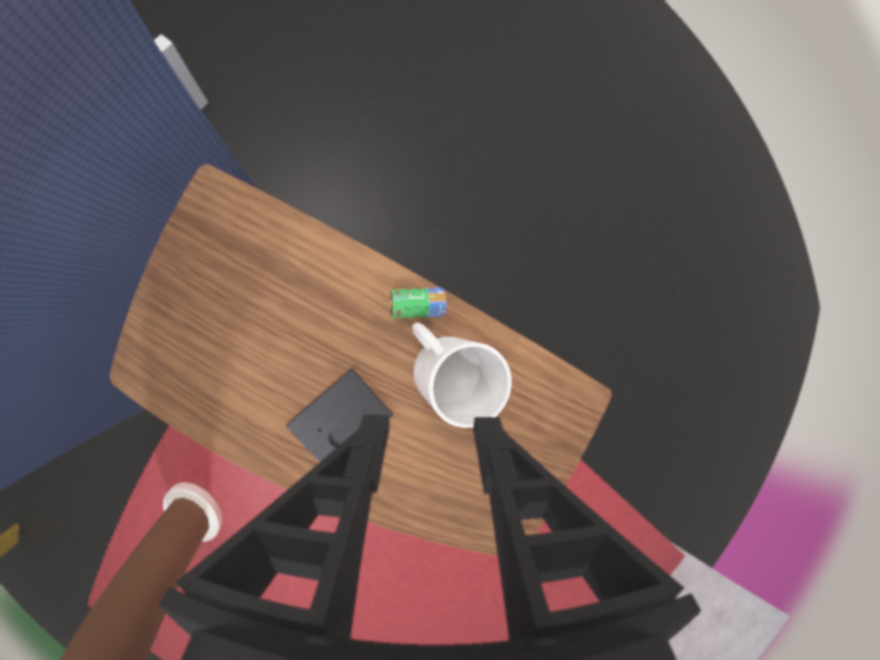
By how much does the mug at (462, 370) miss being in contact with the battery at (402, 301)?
about 1.3 cm
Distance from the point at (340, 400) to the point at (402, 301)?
about 13.8 cm
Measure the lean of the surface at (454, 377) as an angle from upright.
about 90°
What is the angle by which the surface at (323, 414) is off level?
about 0°
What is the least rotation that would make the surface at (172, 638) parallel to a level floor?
about 0°
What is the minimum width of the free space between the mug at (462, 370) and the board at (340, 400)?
about 4.3 cm
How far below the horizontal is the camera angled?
about 75°
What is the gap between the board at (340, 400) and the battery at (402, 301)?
about 7.6 cm
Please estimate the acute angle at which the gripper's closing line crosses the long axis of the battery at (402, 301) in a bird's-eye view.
about 4°
